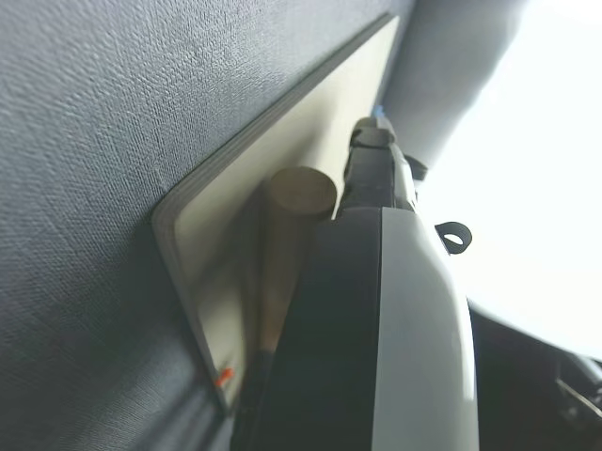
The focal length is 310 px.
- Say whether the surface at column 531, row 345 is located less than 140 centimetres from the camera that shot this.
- yep
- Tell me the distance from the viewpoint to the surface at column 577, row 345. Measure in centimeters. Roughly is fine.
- roughly 57 centimetres
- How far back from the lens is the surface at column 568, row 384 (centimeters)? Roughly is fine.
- roughly 49 centimetres
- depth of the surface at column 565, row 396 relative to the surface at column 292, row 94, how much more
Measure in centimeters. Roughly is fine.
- roughly 36 centimetres
